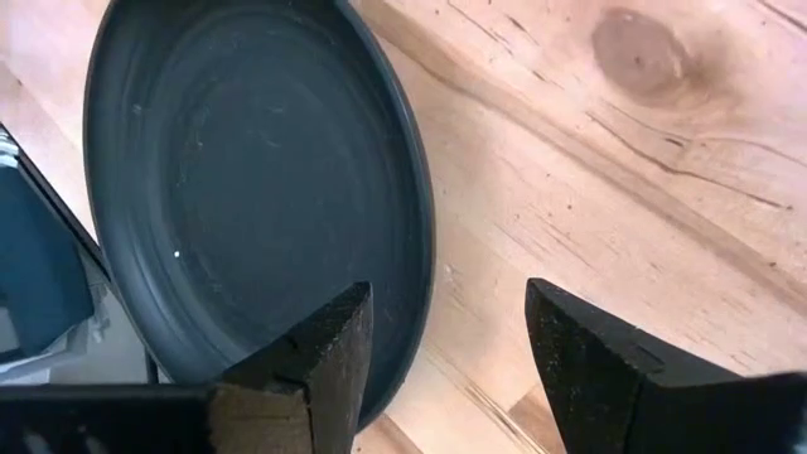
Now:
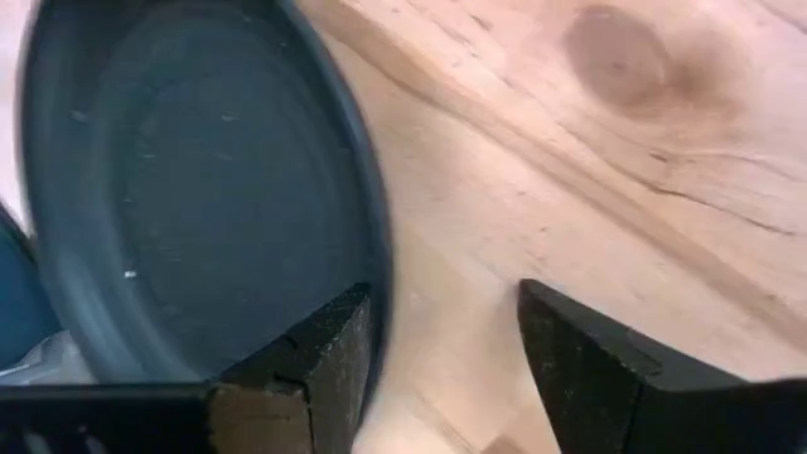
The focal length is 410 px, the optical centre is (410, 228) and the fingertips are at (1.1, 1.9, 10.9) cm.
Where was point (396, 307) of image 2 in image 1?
[432, 280]
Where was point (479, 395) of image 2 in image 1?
[507, 359]
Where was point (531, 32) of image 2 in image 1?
[560, 31]
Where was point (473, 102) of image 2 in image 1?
[506, 93]
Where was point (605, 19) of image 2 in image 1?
[628, 20]
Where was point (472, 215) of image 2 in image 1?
[502, 194]
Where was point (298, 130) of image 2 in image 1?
[341, 118]
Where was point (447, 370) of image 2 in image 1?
[476, 337]
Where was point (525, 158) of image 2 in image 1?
[552, 143]
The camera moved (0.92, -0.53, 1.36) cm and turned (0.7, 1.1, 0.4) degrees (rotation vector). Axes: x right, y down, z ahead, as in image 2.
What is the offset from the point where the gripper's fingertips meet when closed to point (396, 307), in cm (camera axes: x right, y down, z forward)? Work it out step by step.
Same point in image 1: (432, 280)
Lens distortion: small
With the camera's turn undone = (432, 280) rotated by (-0.7, -1.1, -0.4) degrees = (425, 285)
Parallax in x = 425 - 396 = 29 px
Pixels from centre = 425 - 410 = 15 px
Depth = (focal length * move right - pixels from centre * move ahead) / parallax = (410 * 0.92 - 15 * 1.36) / 29 = (377.2 - 20.4) / 29 = 356.8 / 29 = 12.3 cm
Right of the camera = (x - centre x) * depth / focal length = (396 - 410) * 12.3 / 410 = -0.4 cm
Down from the camera = (y - centre y) * depth / focal length = (307 - 228) * 12.3 / 410 = 2.4 cm
Offset = (right, down, depth) - fingertips = (-0.4, 2.4, 12.3) - (1.1, 1.9, 10.9) = (-1.5, 0.5, 1.4) cm
If I closed now, would that point be between the fingertips? maybe
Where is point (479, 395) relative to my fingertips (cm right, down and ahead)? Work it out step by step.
Same point in image 1: (507, 359)
Lens distortion: small
With the camera's turn undone = (507, 359) rotated by (-0.7, -1.1, -0.4) degrees = (500, 363)
Parallax in y = 363 - 395 = -32 px
Pixels from centre = 363 - 228 = 135 px
Depth = (focal length * move down - pixels from centre * move ahead) / parallax = (410 * (-0.53) - 135 * 1.36) / (-32) = (-217.3 - 183.6) / (-32) = -400.9 / (-32) = 12.5 cm
Right of the camera = (x - centre x) * depth / focal length = (479 - 410) * 12.5 / 410 = 2.1 cm
Down from the camera = (y - centre y) * depth / focal length = (395 - 228) * 12.5 / 410 = 5.1 cm
Offset = (right, down, depth) - fingertips = (2.1, 5.1, 12.5) - (1.1, 1.9, 10.9) = (1.0, 3.2, 1.6) cm
If I closed now, would that point be between the fingertips? no
